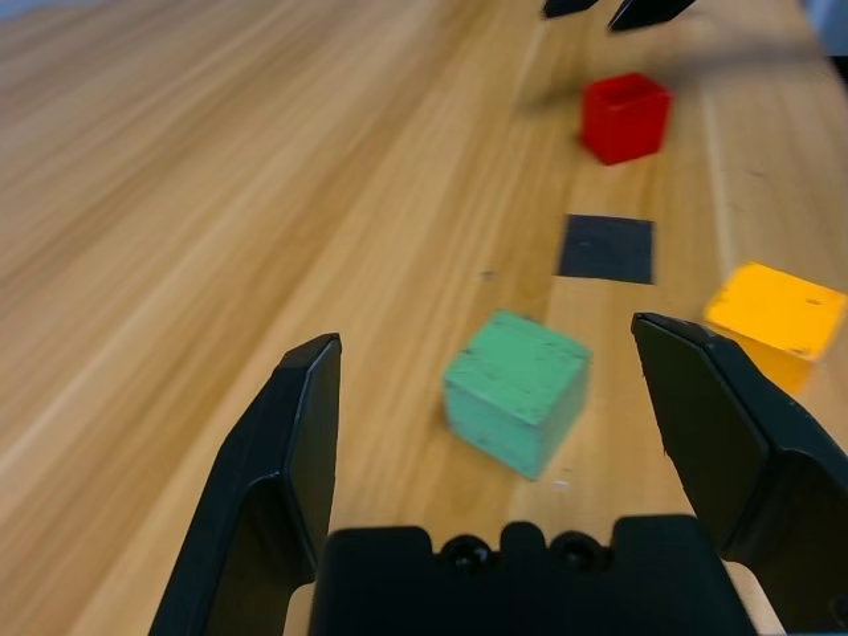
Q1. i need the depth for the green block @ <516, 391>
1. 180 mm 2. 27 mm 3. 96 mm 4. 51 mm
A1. 1. 180 mm

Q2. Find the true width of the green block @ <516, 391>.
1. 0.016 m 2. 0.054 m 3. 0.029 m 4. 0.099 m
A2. 2. 0.054 m

